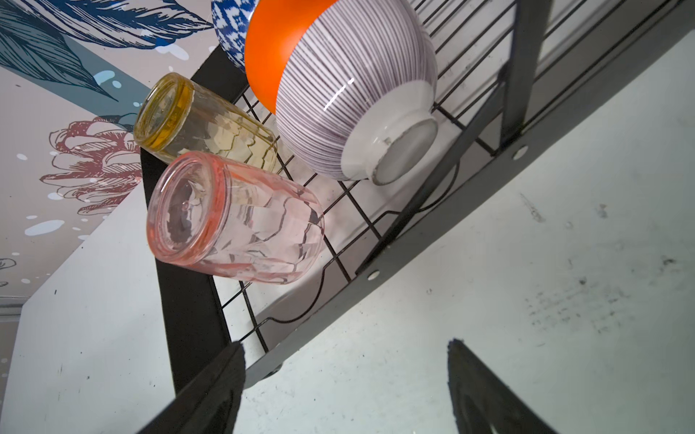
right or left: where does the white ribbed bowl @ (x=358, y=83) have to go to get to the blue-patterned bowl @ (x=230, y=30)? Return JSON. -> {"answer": "left"}
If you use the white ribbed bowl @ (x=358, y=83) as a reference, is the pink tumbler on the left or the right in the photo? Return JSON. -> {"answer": "left"}
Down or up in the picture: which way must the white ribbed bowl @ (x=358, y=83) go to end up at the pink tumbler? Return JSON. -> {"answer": "down"}
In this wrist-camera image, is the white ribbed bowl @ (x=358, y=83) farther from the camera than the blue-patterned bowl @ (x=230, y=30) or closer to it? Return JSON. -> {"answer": "closer"}
